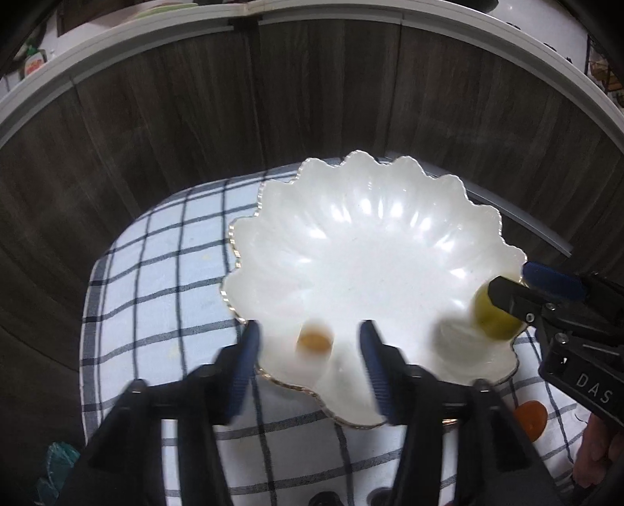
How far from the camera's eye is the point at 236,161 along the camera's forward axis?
63.9 cm

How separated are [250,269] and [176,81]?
0.467 meters

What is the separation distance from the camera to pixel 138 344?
0.621 feet

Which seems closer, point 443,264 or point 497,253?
point 497,253

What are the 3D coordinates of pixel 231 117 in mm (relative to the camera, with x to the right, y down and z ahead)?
(-211, -362, 538)

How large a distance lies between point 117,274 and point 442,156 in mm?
636

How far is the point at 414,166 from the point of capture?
264 millimetres

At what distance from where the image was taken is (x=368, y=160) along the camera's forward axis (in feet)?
0.899

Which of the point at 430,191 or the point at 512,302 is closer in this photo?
the point at 512,302

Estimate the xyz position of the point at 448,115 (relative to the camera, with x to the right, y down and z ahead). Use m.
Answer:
(0.279, -0.285, 0.375)

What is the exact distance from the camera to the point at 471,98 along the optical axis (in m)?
0.320

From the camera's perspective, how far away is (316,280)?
238 mm

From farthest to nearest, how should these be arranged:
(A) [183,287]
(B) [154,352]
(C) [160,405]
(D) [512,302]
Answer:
(A) [183,287]
(B) [154,352]
(D) [512,302]
(C) [160,405]

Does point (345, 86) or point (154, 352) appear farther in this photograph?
point (345, 86)

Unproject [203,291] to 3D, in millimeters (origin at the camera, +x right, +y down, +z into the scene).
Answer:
(-115, 40, 235)

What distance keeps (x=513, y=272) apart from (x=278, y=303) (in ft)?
0.773

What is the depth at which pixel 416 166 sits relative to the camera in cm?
26.3

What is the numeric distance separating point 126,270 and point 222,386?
0.924 feet

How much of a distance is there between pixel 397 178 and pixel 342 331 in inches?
7.57

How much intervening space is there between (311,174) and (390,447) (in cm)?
28.3

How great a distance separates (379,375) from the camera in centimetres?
7.6

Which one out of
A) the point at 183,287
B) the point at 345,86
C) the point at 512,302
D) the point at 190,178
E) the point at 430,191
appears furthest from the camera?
the point at 190,178

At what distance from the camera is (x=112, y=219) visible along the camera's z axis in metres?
0.358
